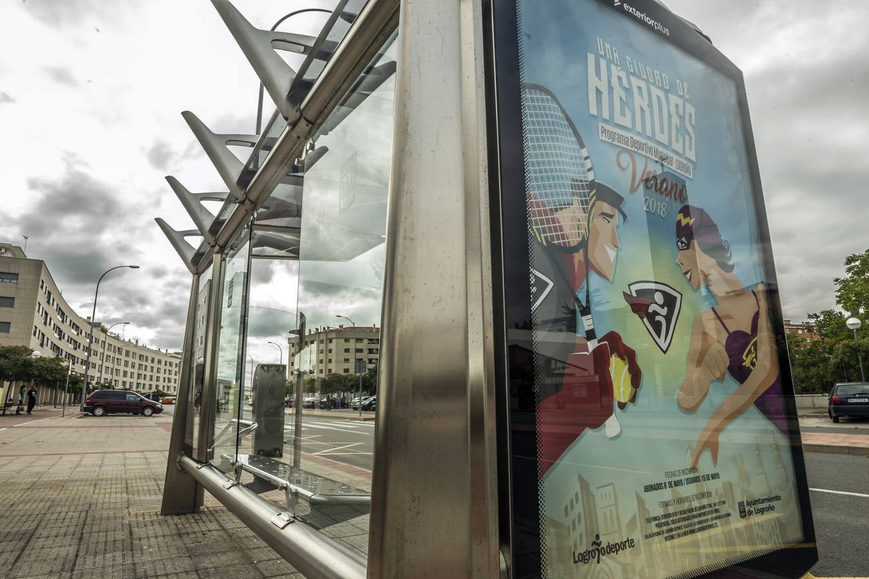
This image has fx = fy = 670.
(1) Need depth of the glass panel of shelter at (319, 292) from the camera.
(A) 3.1 meters
(B) 6.0 meters
(C) 0.9 meters
(D) 1.6 meters
Solution: A
(2) Camera distance of the spot at pixel (421, 376)?
(A) 1.1 meters
(B) 1.8 meters
Solution: B
(3) How much is the distance from the spot at pixel (421, 376) to the glass panel of shelter at (319, 292)?
(A) 2.8 meters
(B) 1.4 meters
Solution: B
(4) camera to the spot at pixel (493, 154) distance pls
(A) 4.1 meters
(B) 8.8 meters
(C) 1.9 meters
(D) 18.8 meters
Solution: C
(5) I'd like the distance from the camera to the spot at pixel (622, 395).
(A) 2.0 meters
(B) 9.2 meters
(C) 0.9 meters
(D) 4.3 meters
Solution: A
(6) distance camera the spot at pixel (556, 157)
(A) 3.8 meters
(B) 2.0 meters
Solution: B
(7) How far are the spot at pixel (493, 154) and the spot at pixel (622, 395) from each other?
(A) 0.8 meters
(B) 8.2 meters
(C) 3.8 meters
(D) 1.7 meters
Solution: A
